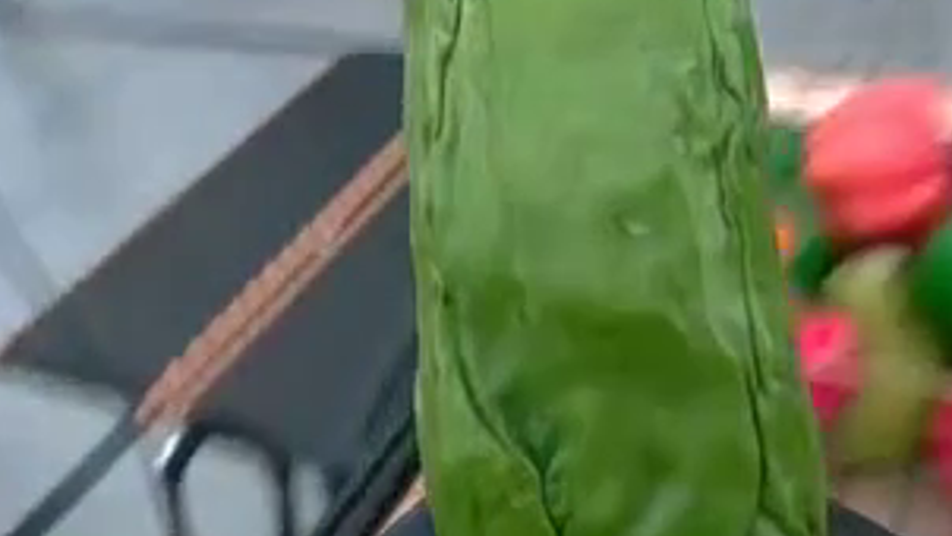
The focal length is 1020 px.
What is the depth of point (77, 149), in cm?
277.9
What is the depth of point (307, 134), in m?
2.636
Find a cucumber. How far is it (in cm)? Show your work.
Position in the image: (616, 420)
Edge pixels: (421, 386), (792, 354)
Span in the image = sqrt((792 - 421)**2 + (386 - 354)**2) = 372 px
Actual span ~ 3.0 cm
Distance from the camera = focal length * actual span / span in the image = 1020 * 3.0 / 372 = 8.2 cm
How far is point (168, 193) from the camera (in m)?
2.527
